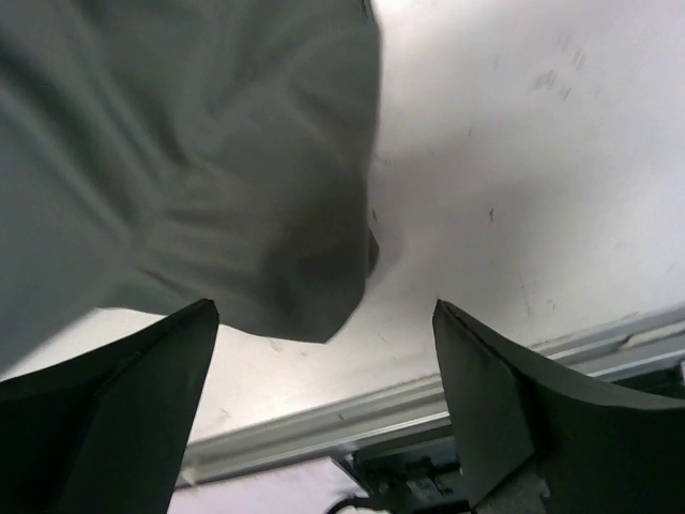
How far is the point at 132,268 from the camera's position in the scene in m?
0.211

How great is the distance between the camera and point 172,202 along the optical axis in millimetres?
190

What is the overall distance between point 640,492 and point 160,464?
9.8 centimetres

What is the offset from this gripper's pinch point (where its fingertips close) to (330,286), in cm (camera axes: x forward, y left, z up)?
(5.8, 0.0, 0.5)

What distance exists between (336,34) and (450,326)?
0.109 m

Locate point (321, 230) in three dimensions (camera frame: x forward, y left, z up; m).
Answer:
(0.191, 0.010, 0.015)

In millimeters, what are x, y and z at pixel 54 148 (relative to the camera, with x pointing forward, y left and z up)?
(179, 125, 50)

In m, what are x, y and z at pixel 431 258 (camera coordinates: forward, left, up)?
(0.198, -0.042, 0.002)

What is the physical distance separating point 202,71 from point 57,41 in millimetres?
54

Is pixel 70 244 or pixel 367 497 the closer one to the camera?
pixel 70 244

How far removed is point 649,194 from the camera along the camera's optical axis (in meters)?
0.173

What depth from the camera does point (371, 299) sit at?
0.698 feet

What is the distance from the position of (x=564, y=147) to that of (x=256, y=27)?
12.6 cm

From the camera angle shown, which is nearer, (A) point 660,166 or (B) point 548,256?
(A) point 660,166

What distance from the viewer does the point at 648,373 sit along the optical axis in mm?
227

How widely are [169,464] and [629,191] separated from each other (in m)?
0.195

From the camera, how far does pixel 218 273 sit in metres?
0.209

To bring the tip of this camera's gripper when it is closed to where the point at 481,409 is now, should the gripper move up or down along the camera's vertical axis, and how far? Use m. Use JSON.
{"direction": "down", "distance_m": 0.018}

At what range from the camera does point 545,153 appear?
16.7 cm

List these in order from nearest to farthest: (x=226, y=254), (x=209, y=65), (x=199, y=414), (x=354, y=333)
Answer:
(x=209, y=65)
(x=226, y=254)
(x=354, y=333)
(x=199, y=414)

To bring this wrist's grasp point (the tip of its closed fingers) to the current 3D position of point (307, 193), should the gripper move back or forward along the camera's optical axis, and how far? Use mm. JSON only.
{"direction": "forward", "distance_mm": 33}

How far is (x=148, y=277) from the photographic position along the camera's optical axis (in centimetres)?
21.4

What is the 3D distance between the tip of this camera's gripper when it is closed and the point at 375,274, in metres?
0.060

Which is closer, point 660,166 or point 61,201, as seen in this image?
point 660,166

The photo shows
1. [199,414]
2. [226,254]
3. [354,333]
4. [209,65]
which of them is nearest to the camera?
[209,65]

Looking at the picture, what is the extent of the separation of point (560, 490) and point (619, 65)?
149mm

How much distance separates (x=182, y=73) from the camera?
0.523ft
